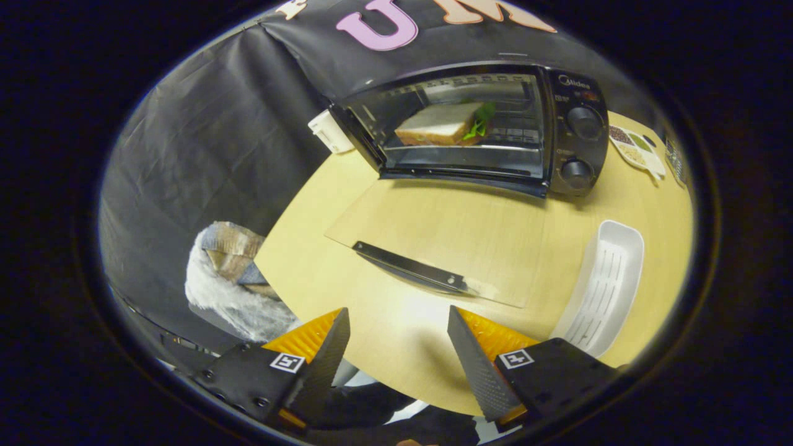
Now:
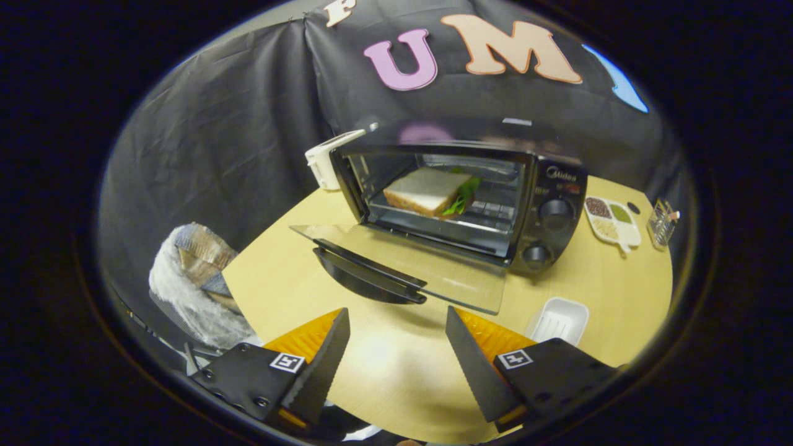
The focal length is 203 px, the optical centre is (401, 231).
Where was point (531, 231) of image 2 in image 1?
[564, 144]
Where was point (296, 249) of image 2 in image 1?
[318, 219]
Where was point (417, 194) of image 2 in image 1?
[431, 126]
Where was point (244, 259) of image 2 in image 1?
[272, 243]
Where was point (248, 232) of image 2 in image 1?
[271, 215]
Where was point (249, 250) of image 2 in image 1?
[275, 231]
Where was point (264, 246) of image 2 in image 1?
[288, 222]
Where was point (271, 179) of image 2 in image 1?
[281, 160]
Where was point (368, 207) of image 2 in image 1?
[383, 154]
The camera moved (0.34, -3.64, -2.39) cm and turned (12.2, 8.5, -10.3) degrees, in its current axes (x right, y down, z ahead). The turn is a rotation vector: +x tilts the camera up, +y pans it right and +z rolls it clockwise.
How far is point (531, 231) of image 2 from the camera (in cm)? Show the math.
Same point in image 1: (564, 144)
Lens distortion: too large to triangulate
Estimated depth ≈ 19.5 cm
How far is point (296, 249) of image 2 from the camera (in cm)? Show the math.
Same point in image 1: (318, 219)
Lens distortion: too large to triangulate
Estimated depth ≈ 41.9 cm
